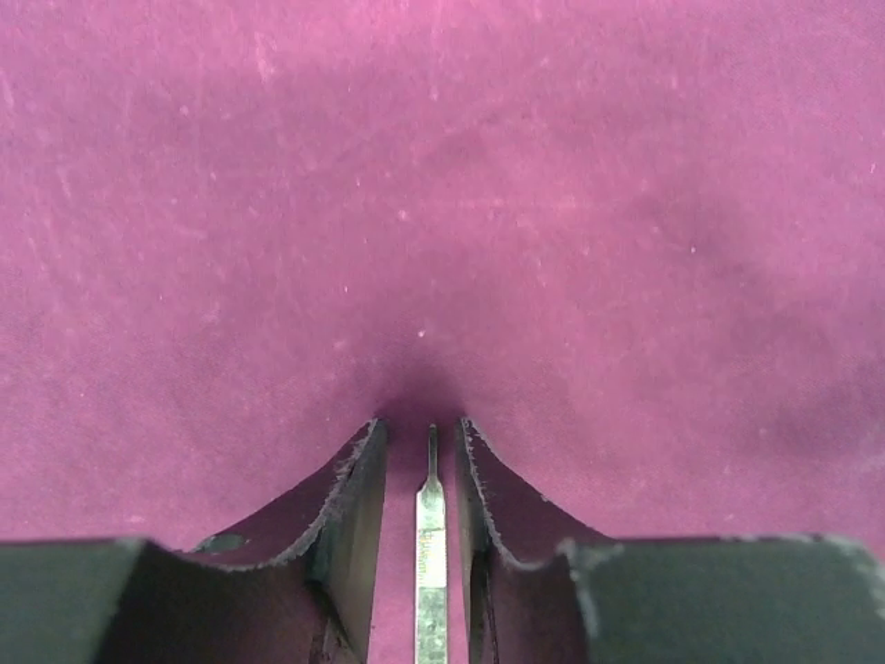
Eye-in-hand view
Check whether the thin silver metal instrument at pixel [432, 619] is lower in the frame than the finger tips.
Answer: yes
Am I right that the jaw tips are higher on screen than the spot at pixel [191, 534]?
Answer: yes
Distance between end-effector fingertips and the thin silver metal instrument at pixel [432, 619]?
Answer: roughly 0.066 m
